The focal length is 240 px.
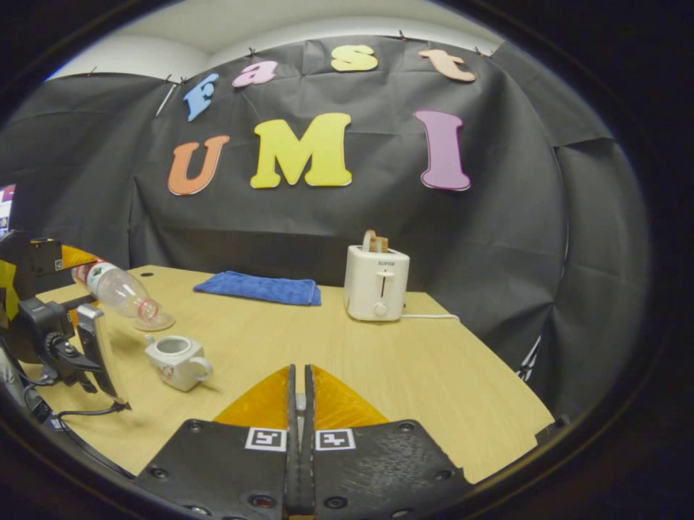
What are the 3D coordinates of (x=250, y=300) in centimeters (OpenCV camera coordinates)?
(-25.5, 12.2, 56.6)

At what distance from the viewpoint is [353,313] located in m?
0.506

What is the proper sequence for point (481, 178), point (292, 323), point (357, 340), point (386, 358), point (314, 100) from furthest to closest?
point (314, 100) > point (481, 178) > point (292, 323) > point (357, 340) > point (386, 358)

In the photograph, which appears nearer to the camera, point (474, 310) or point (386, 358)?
point (386, 358)

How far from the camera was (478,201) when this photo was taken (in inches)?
23.59

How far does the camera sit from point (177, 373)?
0.564 feet

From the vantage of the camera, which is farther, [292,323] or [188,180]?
[188,180]

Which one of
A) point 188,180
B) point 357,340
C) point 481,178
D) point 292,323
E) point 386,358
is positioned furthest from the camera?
point 188,180

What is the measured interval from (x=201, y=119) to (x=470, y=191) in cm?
119.4

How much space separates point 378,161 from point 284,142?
13.52 inches

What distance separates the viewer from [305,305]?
1.870ft

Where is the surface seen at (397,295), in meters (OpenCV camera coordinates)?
(0.111, 0.085, 0.489)

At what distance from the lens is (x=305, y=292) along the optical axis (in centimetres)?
62.3

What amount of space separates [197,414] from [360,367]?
239 mm

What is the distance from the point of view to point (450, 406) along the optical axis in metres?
0.214

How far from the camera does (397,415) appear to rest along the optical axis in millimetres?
204

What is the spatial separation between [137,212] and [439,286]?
1390mm

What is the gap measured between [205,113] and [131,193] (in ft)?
2.030

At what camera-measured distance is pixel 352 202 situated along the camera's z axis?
68.4 cm

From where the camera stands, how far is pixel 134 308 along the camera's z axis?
0.187 meters

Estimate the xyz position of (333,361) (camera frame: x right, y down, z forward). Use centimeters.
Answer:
(-1.5, 17.9, 32.7)

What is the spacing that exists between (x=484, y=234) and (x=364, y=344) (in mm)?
525
